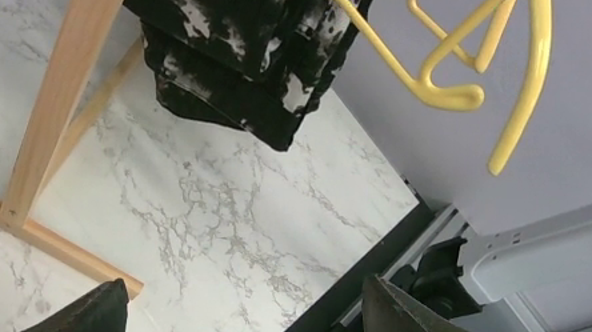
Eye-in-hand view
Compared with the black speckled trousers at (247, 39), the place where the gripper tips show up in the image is lower.
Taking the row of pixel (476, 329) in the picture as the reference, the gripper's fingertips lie above it.
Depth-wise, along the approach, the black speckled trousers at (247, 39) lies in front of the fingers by 316mm.
